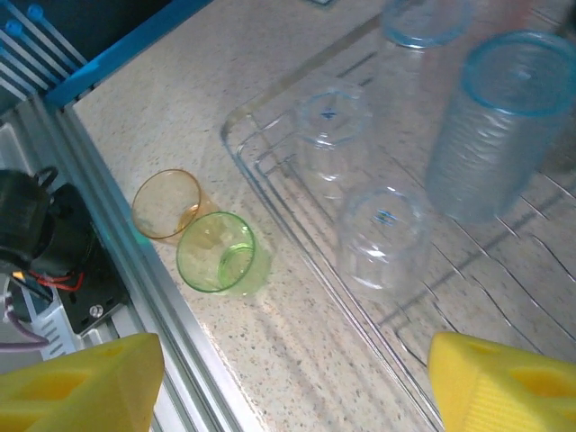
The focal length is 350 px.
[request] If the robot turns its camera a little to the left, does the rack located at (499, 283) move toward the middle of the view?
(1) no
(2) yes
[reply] 1
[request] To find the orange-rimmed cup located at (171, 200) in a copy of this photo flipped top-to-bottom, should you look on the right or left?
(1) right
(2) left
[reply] 2
